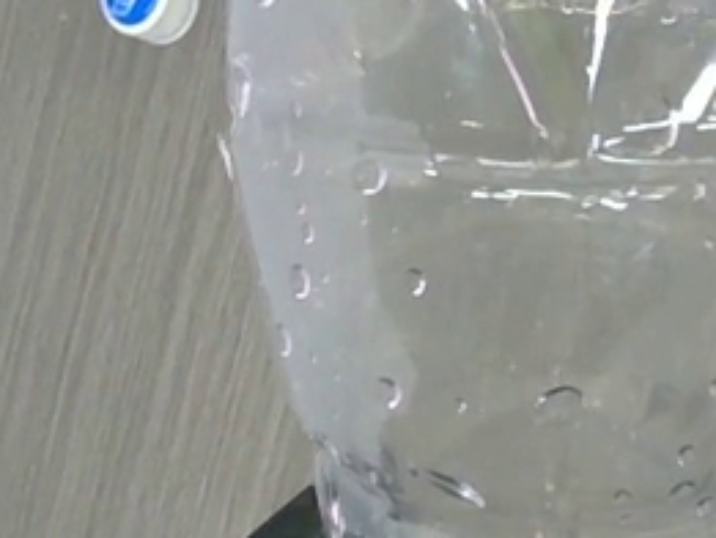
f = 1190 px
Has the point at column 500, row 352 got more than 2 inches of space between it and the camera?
Yes
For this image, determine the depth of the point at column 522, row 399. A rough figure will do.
About 3 inches
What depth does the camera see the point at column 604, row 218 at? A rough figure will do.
About 3 inches
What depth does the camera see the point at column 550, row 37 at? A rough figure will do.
About 3 inches
